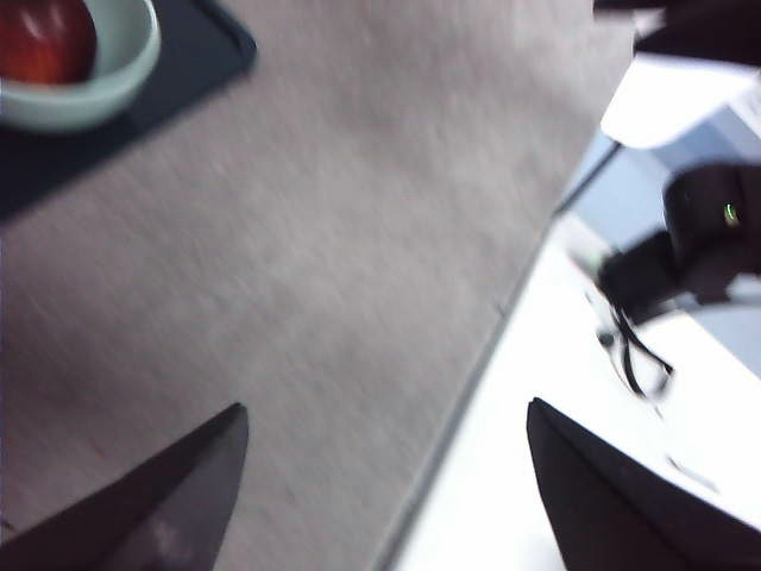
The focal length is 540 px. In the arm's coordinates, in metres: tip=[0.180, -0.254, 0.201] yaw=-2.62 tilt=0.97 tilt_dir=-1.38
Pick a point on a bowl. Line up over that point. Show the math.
Bowl: at (127, 30)
Spot straight below the gripper: (232, 524)
Offset right in the image ≈ -0.105 m
Offset up in the image ≈ 0.251 m
Image right, in the arm's axes = (cos(yaw), sin(yaw)) = (cos(-2.62), sin(-2.62)) = (-0.867, -0.498)
Image up, in the arm's axes = (-sin(yaw), cos(yaw)) = (0.498, -0.867)
Move = offset right · image right + offset up · image up = -0.105 · (-0.867, -0.498) + 0.251 · (0.498, -0.867) = (0.216, -0.165) m
New position = tip + move = (0.180, -0.254) + (0.216, -0.165) = (0.396, -0.419) m
Distance to move = √(0.216² + (-0.165)²) = 0.272 m
Already lined up (within 0.02 m)? 0.272 ≥ 0.02, so no
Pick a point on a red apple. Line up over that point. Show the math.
Red apple: at (49, 41)
Spot straight below the gripper: (232, 524)
Offset right in the image ≈ -0.135 m
Offset up in the image ≈ 0.215 m
Image right, in the arm's axes = (cos(yaw), sin(yaw)) = (cos(-2.62), sin(-2.62)) = (-0.867, -0.498)
Image up, in the arm's axes = (-sin(yaw), cos(yaw)) = (0.498, -0.867)
Move = offset right · image right + offset up · image up = -0.135 · (-0.867, -0.498) + 0.215 · (0.498, -0.867) = (0.224, -0.119) m
New position = tip + move = (0.180, -0.254) + (0.224, -0.119) = (0.404, -0.373) m
Distance to move = √(0.224² + (-0.119)²) = 0.254 m
Already lined up (within 0.02 m)? 0.254 ≥ 0.02, so no
